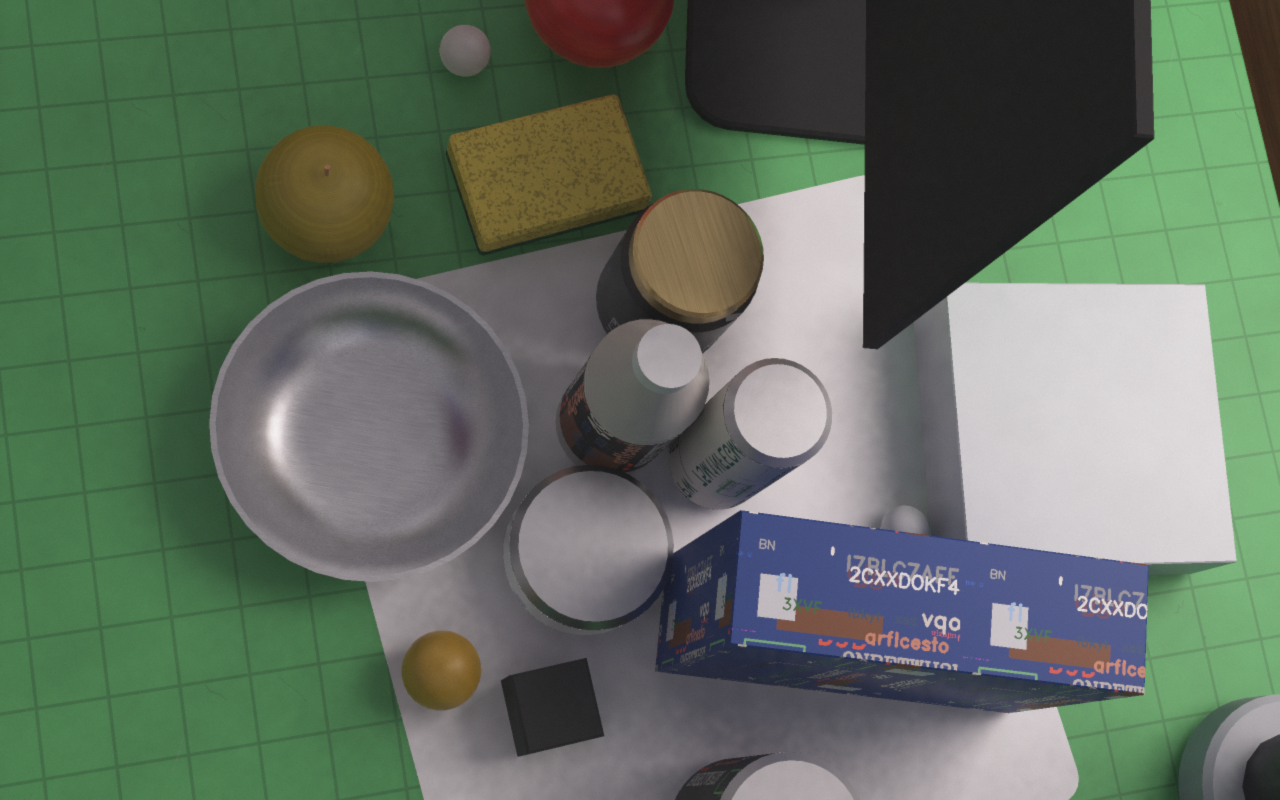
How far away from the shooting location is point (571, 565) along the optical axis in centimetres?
94.0

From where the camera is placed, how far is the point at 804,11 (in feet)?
3.478

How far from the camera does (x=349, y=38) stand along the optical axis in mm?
1015

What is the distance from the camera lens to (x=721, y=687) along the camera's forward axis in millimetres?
977

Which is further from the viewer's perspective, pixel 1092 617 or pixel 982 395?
pixel 982 395

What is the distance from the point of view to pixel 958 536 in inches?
38.41

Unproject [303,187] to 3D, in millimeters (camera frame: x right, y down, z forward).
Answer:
(-168, -106, 926)

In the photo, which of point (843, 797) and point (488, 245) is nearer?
point (843, 797)

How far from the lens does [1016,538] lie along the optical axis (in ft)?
3.183

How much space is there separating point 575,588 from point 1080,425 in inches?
11.20

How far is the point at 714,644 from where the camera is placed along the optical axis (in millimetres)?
843

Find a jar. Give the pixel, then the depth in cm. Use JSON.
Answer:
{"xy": [683, 266], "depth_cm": 91.8}

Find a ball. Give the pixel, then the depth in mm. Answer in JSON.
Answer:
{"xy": [465, 50], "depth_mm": 998}

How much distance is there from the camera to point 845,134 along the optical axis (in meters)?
1.049

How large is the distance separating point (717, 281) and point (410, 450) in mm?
186

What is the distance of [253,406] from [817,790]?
341mm

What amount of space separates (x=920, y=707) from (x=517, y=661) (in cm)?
21.8

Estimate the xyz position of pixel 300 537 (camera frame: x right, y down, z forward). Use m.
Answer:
(-0.170, 0.069, 0.932)
